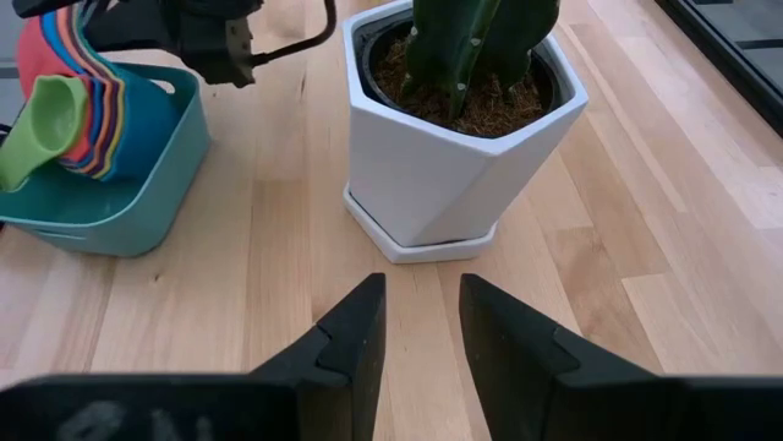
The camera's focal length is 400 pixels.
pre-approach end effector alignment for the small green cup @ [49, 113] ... Left by 8.9 in, up by 1.2 in.
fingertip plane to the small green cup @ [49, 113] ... 6.2 in.
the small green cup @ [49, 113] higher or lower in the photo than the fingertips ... Higher.
